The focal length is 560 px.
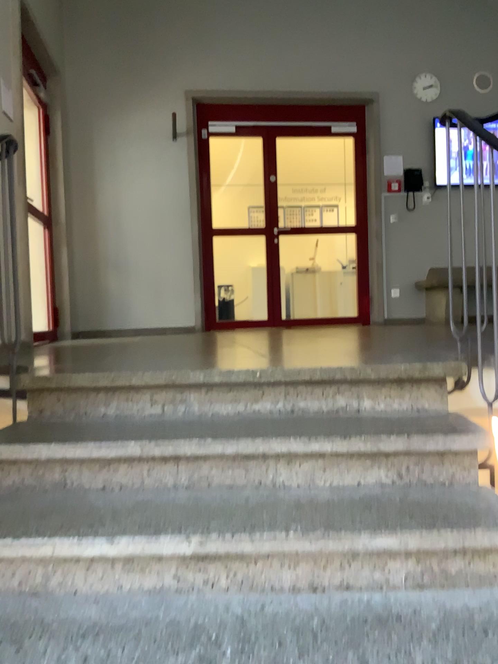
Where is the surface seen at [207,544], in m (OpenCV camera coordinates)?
(-0.10, 0.57, 1.43)

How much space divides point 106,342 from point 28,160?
1.27 m

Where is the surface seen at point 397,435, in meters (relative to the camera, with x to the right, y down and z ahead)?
(0.47, 0.35, 1.76)

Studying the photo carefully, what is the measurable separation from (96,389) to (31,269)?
60 centimetres

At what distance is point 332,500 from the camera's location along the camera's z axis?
155 cm

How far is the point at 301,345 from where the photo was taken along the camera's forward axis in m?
2.51

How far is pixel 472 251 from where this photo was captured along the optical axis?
1.94 meters

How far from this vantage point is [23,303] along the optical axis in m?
2.24

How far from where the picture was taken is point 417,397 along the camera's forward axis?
1968mm

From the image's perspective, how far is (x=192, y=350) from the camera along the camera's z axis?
8.97 ft

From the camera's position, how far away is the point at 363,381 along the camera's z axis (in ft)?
6.59

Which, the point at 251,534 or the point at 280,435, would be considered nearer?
the point at 251,534

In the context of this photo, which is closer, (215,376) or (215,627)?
(215,627)

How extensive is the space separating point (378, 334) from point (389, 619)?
1.44 metres

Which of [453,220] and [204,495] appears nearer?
[204,495]

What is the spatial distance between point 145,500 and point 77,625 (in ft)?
1.26

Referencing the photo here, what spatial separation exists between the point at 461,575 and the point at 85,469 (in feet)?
3.68

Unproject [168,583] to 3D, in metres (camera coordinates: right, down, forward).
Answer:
(-0.20, 0.66, 1.42)

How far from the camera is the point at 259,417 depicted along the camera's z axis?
6.39ft

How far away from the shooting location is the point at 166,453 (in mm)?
1743

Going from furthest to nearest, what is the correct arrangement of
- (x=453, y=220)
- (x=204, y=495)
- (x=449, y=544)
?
(x=453, y=220)
(x=204, y=495)
(x=449, y=544)

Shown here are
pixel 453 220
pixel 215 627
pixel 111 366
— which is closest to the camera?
pixel 215 627

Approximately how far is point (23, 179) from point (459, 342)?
6.14 ft
